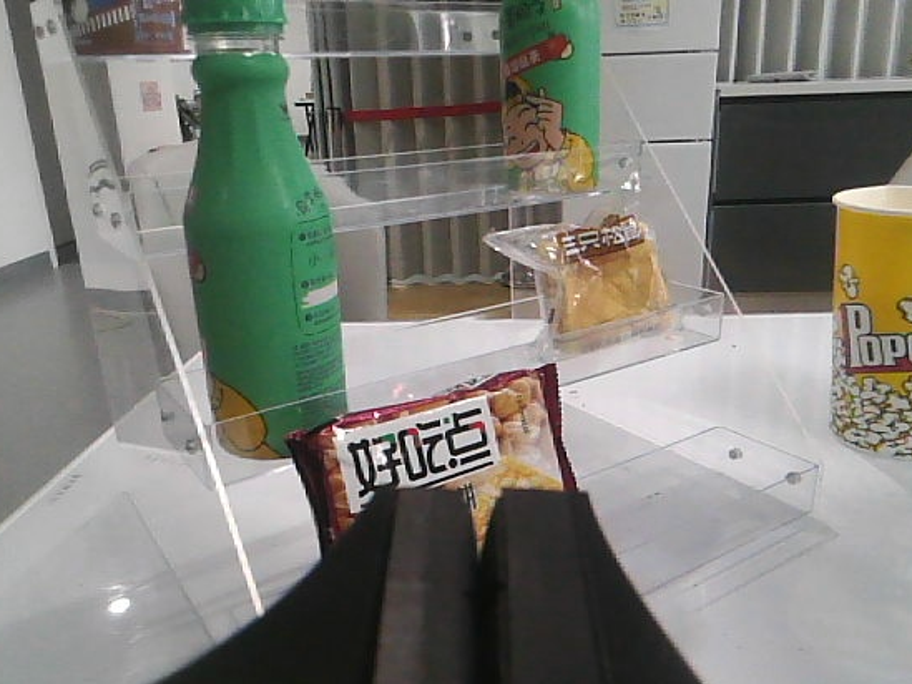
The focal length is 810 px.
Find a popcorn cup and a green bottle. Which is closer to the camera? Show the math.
Popcorn cup: at (907, 352), depth ≈ 54.6 cm
Green bottle: at (261, 256), depth ≈ 35.2 cm
Comparison: 35.2 < 54.6
Closer to the camera: green bottle
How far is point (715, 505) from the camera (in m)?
0.53
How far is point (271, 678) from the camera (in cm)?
7.1
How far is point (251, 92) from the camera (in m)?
0.34
